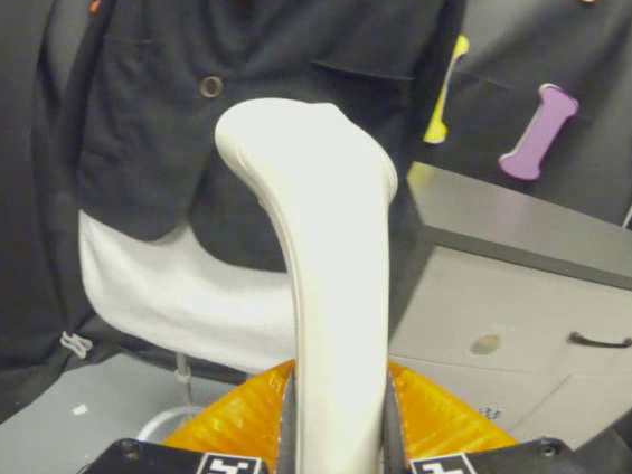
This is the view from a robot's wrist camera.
What depth does the camera see the grey cabinet at x=548, y=293 at?
=> 311 millimeters
The black jacket at x=291, y=25 to the white garment at x=168, y=299, how far?
=> 402 millimeters
Is the black jacket at x=291, y=25 more remote from the camera than the spot at pixel x=246, y=292?
=> no
How far is the garment steamer at x=320, y=282 from me, looking through this camera?
=> 128 millimeters
Find the depth of the white garment at x=168, y=299.
=> 439 millimeters
Depth reading at the spot at pixel x=484, y=190?
=> 521 millimeters
Seen from the camera, which is farther off, the spot at pixel x=180, y=178 or the spot at pixel x=618, y=239?
=> the spot at pixel x=618, y=239
nearer the camera? the spot at pixel x=501, y=107 or the spot at pixel x=581, y=417
=> the spot at pixel x=581, y=417
